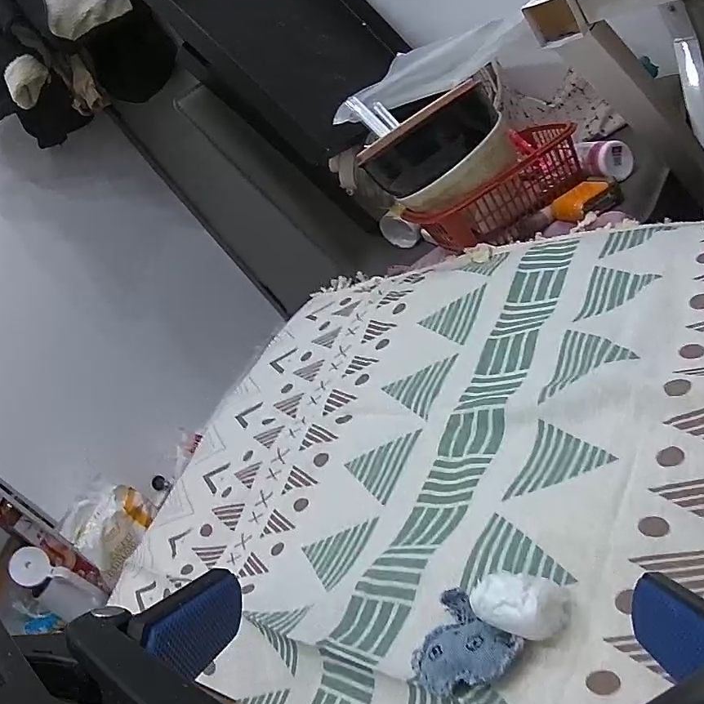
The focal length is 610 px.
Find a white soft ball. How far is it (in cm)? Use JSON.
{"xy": [528, 606], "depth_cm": 28.9}
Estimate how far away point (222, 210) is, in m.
1.559
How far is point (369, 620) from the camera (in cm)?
38.6
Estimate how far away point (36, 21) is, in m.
0.780
